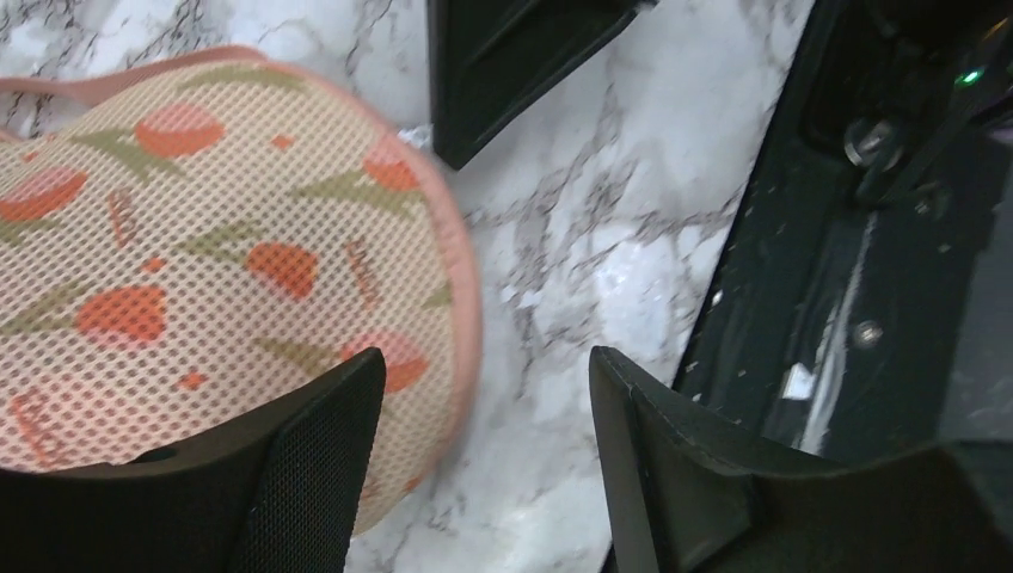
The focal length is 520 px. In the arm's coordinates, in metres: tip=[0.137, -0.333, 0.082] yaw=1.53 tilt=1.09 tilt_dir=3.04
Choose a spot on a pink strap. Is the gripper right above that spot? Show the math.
Pink strap: pixel (93, 90)
Going straight down, the gripper lands at: (479, 365)
Gap right in the picture ≈ -0.166 m
Gap up in the picture ≈ 0.121 m
Picture right, in the arm's axes = (cos(yaw), sin(yaw)) = (cos(1.53), sin(1.53)) = (0.041, 0.999)
Picture up, in the arm's axes = (-sin(yaw), cos(yaw)) = (-0.999, 0.041)
Move = gap right * picture right + gap up * picture up = -0.166 * (0.041, 0.999) + 0.121 * (-0.999, 0.041) = (-0.128, -0.161) m
Goal = tip + move = (0.137, -0.333) + (-0.128, -0.161) = (0.009, -0.494) m
Length of the move = sqrt((-0.128)^2 + (-0.161)^2) = 0.206 m
Lined up (within 0.02 m)? 0.206 >= 0.02, so no
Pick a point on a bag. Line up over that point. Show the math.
Bag: pixel (233, 235)
Going straight down, the gripper lands at: (479, 365)
Gap right in the picture ≈ -0.076 m
Gap up in the picture ≈ 0.037 m
Picture right, in the arm's axes = (cos(yaw), sin(yaw)) = (cos(1.53), sin(1.53)) = (0.041, 0.999)
Picture up, in the arm's axes = (-sin(yaw), cos(yaw)) = (-0.999, 0.041)
Move = gap right * picture right + gap up * picture up = -0.076 * (0.041, 0.999) + 0.037 * (-0.999, 0.041) = (-0.040, -0.074) m
Goal = tip + move = (0.137, -0.333) + (-0.040, -0.074) = (0.097, -0.407) m
Length of the move = sqrt((-0.040)^2 + (-0.074)^2) = 0.084 m
Lined up to begin with (within 0.02 m)? 0.084 >= 0.02, so no
